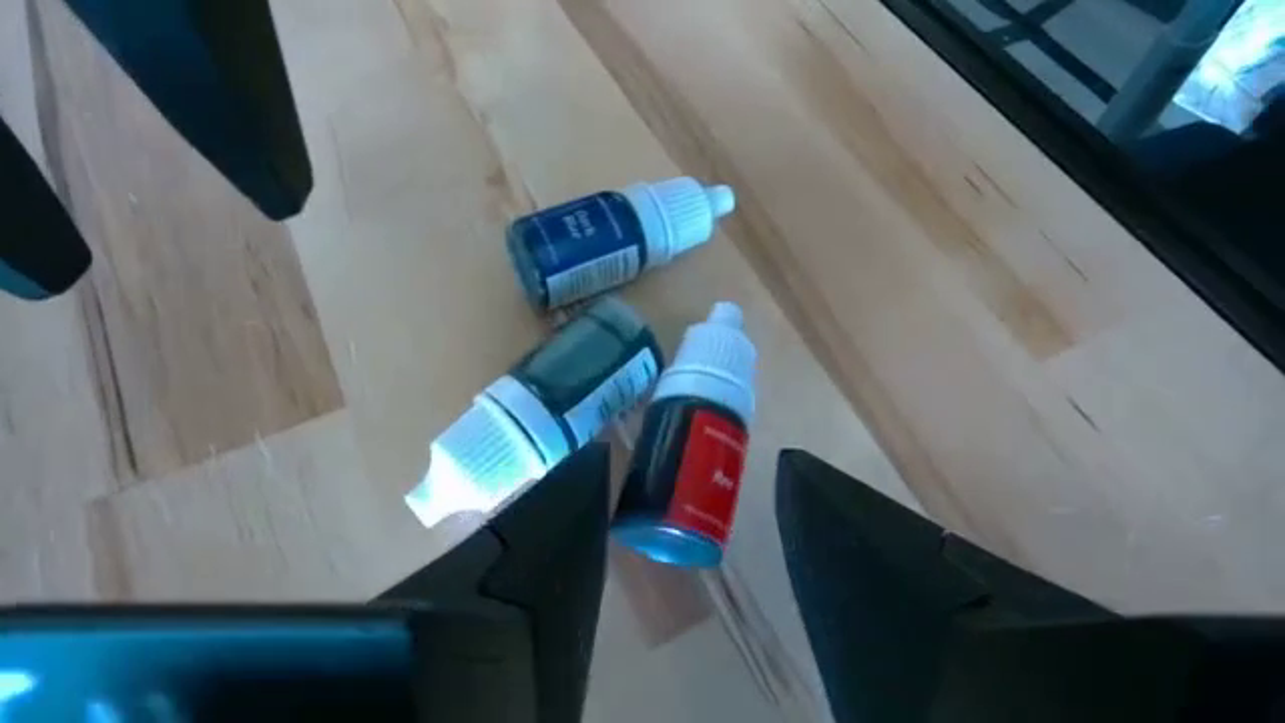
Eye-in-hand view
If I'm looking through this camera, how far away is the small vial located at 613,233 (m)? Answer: Somewhere near 0.129 m.
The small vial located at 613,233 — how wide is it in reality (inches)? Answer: Roughly 0.7 in.
